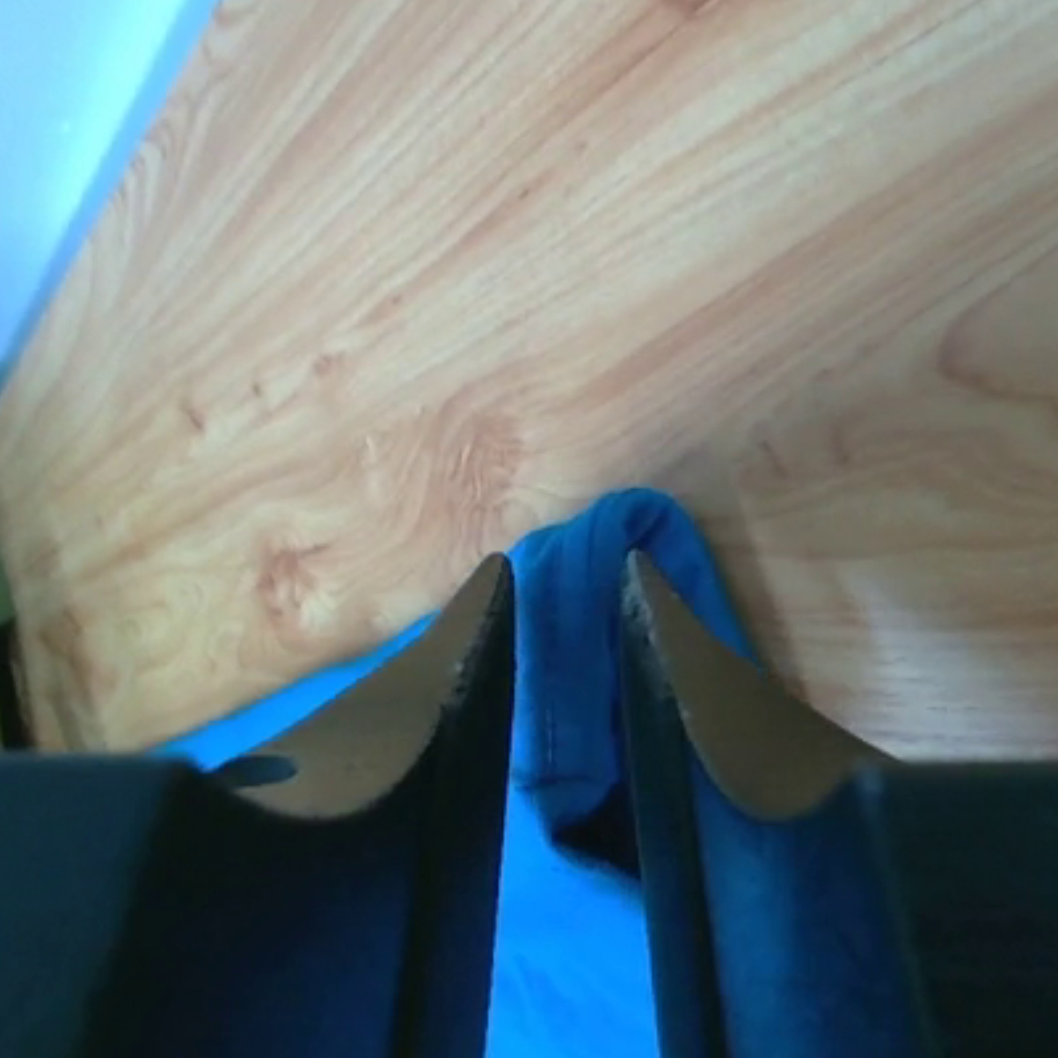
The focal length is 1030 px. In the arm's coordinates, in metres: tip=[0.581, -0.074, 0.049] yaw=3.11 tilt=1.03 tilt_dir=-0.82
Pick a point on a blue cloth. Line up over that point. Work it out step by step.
Blue cloth: at (573, 980)
Where the gripper would land: (610, 569)
Offset right in the picture ≈ -0.026 m
Offset up in the picture ≈ -0.097 m
Picture right, in the arm's axes = (cos(yaw), sin(yaw)) = (cos(3.11), sin(3.11)) = (-1.000, 0.032)
Picture up, in the arm's axes = (-sin(yaw), cos(yaw)) = (-0.032, -1.000)
Move = offset right × picture right + offset up × picture up = -0.026 × (-1.000, 0.032) + (-0.097) × (-0.032, -1.000) = (0.029, 0.096) m
New position = tip + move = (0.581, -0.074) + (0.029, 0.096) = (0.610, 0.022) m
Length of the move = √(0.029² + 0.096²) = 0.100 m
Lined up to begin with (within 0.02 m)? 0.100 ≥ 0.02, so no
